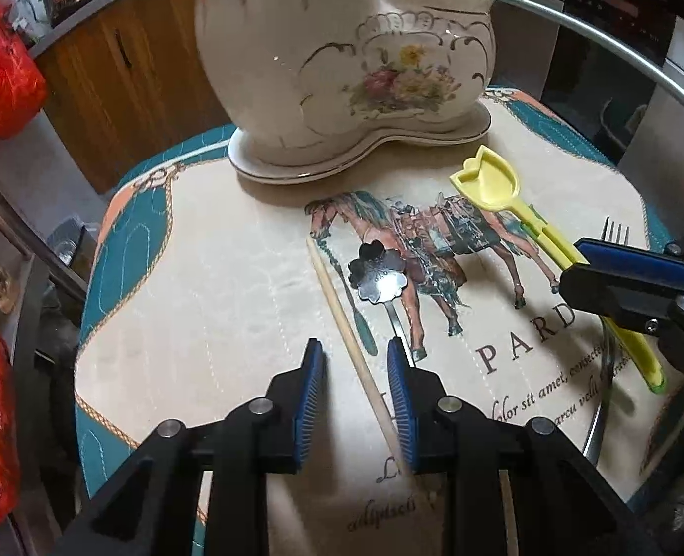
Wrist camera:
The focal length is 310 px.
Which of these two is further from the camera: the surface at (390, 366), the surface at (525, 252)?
the surface at (525, 252)
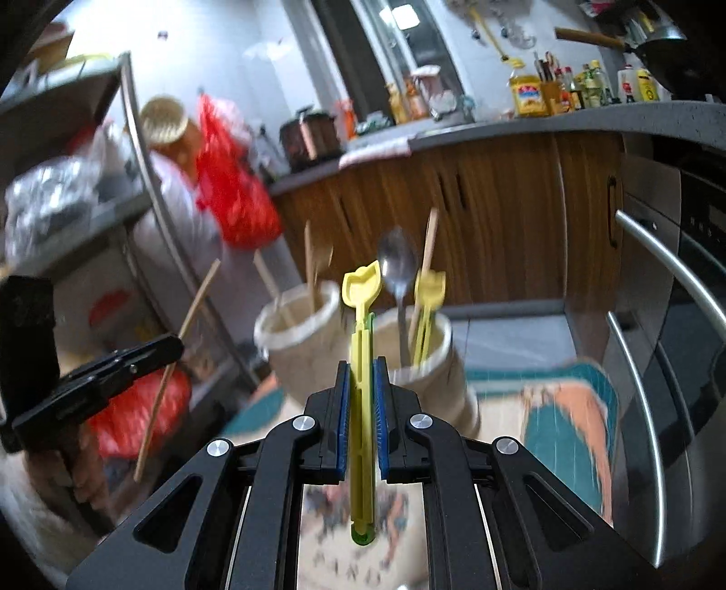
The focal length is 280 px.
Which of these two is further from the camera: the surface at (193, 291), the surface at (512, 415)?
the surface at (193, 291)
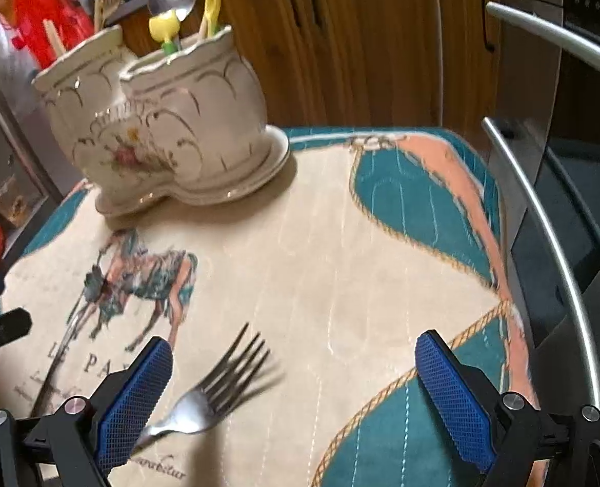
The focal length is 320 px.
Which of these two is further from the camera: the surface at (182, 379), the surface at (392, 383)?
the surface at (182, 379)
